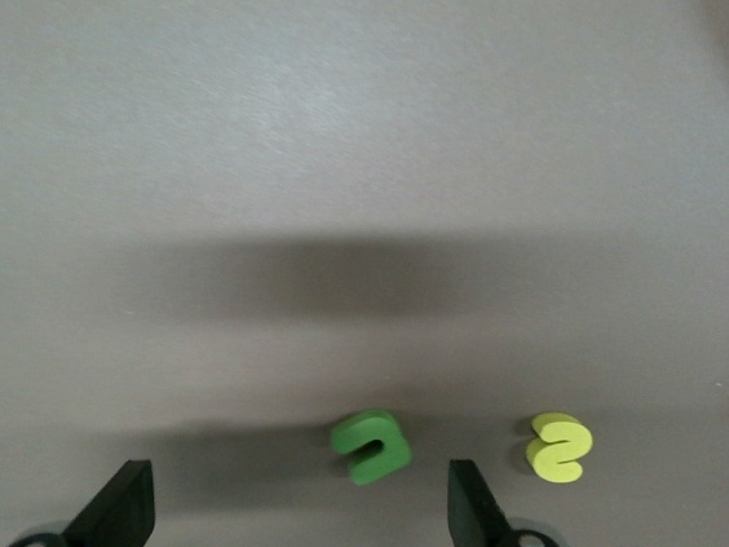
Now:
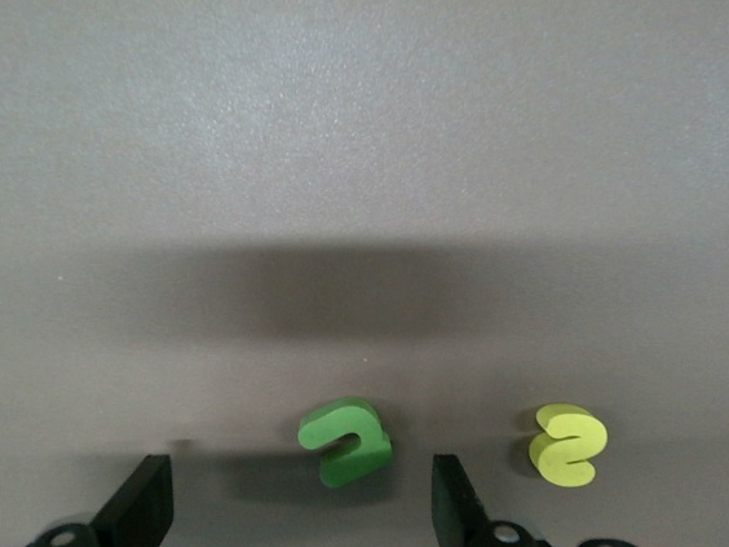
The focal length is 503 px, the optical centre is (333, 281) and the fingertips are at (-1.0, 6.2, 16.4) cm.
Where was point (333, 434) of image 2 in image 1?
[360, 441]
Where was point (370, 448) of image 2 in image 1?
[392, 452]
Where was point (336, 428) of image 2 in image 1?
[363, 436]
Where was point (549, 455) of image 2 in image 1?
[543, 456]
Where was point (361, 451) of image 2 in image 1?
[384, 455]
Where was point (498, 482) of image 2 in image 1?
[500, 480]
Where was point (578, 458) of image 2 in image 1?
[567, 458]
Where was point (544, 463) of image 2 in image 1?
[539, 463]
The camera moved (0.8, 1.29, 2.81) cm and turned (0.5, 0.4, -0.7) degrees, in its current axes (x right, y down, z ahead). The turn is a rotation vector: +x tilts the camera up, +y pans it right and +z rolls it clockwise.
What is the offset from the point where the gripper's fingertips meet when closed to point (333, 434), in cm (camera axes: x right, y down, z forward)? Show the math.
Same point in image 1: (360, 441)
Lens distortion: small
With the camera's turn undone = (360, 441) rotated by (-0.5, -0.4, 0.7) degrees = (355, 446)
Shift in x = 355 - 333 = 22 px
Pixels from centre = 355 - 333 = 22 px
Depth = (focal length · move right - pixels from centre · move ahead) / shift = (503 · 0.8 - 22 · 2.81) / 22 = (402.4 - 61.82) / 22 = 340.58 / 22 = 15.5 cm
Right of the camera = (x - centre x) · depth / focal length = (333 - 333) · 15.5 / 503 = 0.0 cm
Down from the camera = (y - centre y) · depth / focal length = (434 - 281) · 15.5 / 503 = 4.7 cm
From the fingertips = (right, down, depth) - fingertips = (0.0, 4.7, 15.5) - (-1.0, 6.2, 16.4) = (1.0, -1.5, -0.9) cm
Between the fingers? maybe
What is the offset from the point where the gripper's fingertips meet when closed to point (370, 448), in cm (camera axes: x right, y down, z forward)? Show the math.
Same point in image 1: (392, 452)
Lens distortion: small
With the camera's turn undone = (392, 452) rotated by (-0.5, -0.4, 0.7) degrees = (386, 457)
Shift in x = 386 - 370 = 16 px
Pixels from centre = 386 - 333 = 53 px
Depth = (focal length · move right - pixels from centre · move ahead) / shift = (503 · 0.8 - 53 · 2.81) / 16 = (402.4 - 148.93) / 16 = 253.47 / 16 = 15.8 cm
Right of the camera = (x - centre x) · depth / focal length = (370 - 333) · 15.8 / 503 = 1.2 cm
Down from the camera = (y - centre y) · depth / focal length = (448 - 281) · 15.8 / 503 = 5.2 cm
From the fingertips = (right, down, depth) - fingertips = (1.2, 5.2, 15.8) - (-1.0, 6.2, 16.4) = (2.2, -1.0, -0.6) cm
Between the fingers? maybe
